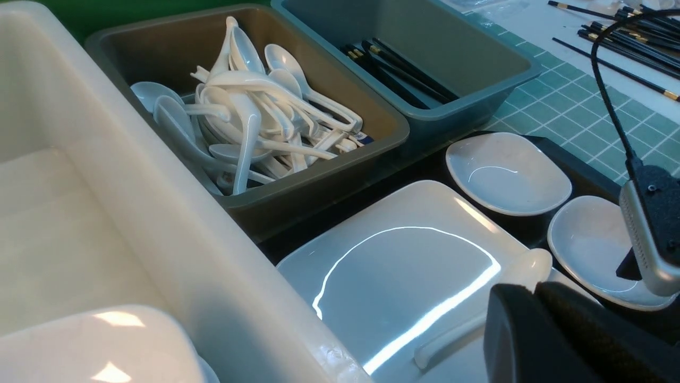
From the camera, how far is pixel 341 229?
46.9 centimetres

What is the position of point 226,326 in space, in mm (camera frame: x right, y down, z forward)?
(-75, 84, 313)

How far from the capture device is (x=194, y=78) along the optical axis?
606mm

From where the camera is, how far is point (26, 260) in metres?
0.420

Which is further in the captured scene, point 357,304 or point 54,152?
point 54,152

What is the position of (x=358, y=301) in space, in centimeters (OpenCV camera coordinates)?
(1.5, 9.2, 42.5)

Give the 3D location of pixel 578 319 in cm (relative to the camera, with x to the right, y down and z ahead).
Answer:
(4.8, 2.5, 9.7)

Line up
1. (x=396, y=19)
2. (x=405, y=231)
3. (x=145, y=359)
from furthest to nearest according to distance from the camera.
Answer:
(x=396, y=19) → (x=405, y=231) → (x=145, y=359)

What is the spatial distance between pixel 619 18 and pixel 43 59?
0.971m

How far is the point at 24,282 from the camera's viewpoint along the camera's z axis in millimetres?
405

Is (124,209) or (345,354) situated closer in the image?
(345,354)

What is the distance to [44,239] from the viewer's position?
43.7 cm

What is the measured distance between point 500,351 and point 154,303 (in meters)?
0.361

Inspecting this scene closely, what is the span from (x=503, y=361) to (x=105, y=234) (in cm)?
42.9

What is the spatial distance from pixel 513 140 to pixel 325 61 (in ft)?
0.791

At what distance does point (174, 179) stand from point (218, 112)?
0.173 metres

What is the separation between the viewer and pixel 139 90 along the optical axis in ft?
1.712

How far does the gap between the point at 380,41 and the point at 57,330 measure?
64.3cm

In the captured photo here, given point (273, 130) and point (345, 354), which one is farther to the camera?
point (273, 130)

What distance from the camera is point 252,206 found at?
0.387m

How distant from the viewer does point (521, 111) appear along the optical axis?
0.692m

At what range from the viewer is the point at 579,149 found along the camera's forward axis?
2.111 feet

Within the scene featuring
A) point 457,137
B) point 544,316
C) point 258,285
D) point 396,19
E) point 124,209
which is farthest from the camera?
point 396,19
